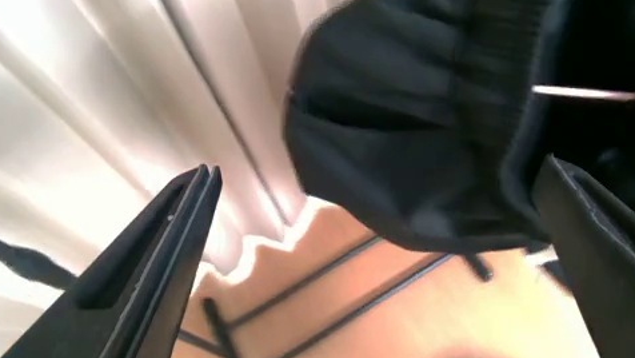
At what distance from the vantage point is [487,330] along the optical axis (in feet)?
3.902

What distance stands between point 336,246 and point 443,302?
1.237 feet

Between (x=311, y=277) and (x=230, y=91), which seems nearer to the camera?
(x=230, y=91)

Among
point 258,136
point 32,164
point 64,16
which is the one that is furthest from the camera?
point 258,136

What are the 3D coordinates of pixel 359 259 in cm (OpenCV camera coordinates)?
(13.4, 25.8, 137.9)

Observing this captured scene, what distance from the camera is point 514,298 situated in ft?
4.007

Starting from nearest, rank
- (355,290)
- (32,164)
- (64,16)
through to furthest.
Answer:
(64,16) < (32,164) < (355,290)

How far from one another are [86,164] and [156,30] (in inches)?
12.90

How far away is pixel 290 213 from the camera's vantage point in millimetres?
1372

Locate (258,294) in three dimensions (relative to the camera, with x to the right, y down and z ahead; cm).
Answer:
(-18.6, 36.5, 137.6)

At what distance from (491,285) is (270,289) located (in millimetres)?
679

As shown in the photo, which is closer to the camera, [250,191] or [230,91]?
[230,91]

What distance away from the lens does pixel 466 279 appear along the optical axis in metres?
1.280

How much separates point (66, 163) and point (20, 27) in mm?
293

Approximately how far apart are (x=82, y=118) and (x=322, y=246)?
2.702ft

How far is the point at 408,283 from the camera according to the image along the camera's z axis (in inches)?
51.33

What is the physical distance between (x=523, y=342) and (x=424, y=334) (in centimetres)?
27.0

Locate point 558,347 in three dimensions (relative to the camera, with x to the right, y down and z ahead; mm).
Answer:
(657, 460, 1128)

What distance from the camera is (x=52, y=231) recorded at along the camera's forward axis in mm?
999

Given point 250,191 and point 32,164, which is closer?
point 32,164

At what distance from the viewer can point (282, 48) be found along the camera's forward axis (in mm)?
913

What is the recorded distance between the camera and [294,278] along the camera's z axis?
1.385 meters

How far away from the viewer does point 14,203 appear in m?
0.891
